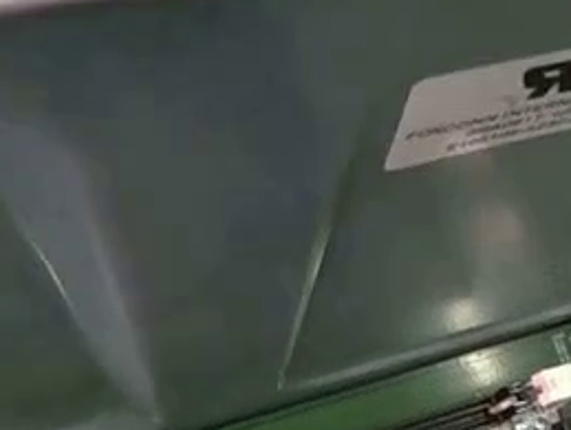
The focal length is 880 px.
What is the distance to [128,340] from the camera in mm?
110

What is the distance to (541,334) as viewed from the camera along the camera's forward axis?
184mm

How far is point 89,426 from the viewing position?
0.493ft

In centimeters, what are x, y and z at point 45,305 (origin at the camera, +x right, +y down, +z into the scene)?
(-2.5, 1.0, 9.4)

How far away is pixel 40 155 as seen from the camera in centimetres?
6.6

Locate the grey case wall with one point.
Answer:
(135, 250)

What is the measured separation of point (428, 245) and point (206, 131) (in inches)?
1.86

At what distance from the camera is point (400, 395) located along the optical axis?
17.6 centimetres

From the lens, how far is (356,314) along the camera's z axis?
127 millimetres

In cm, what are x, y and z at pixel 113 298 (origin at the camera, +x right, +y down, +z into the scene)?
(-1.8, 0.9, 9.6)

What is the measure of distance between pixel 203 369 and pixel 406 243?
0.044 m

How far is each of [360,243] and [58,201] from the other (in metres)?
0.038

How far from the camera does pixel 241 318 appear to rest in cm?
11.4

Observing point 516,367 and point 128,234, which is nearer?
point 128,234

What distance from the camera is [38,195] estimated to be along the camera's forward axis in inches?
2.82

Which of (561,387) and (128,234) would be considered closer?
(128,234)

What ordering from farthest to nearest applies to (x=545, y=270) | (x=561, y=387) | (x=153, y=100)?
(x=561, y=387) → (x=545, y=270) → (x=153, y=100)
